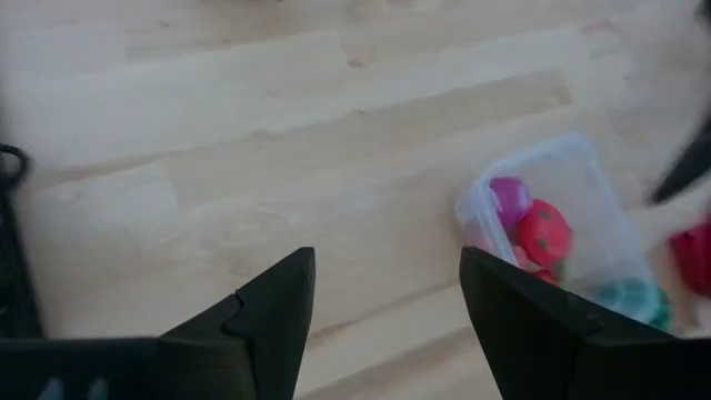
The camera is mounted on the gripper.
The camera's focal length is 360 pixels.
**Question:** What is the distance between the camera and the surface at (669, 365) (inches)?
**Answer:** Its depth is about 1.7 in.

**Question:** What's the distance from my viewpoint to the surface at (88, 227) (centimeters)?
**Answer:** I'd say 29.8 cm.

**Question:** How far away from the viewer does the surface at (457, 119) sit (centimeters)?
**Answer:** Close to 38.4 cm.

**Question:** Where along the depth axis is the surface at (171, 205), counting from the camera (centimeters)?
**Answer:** The surface at (171, 205) sits about 31.3 cm away.

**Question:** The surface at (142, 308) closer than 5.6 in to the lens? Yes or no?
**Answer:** no

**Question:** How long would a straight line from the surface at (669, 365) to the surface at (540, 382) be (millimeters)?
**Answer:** 30 mm

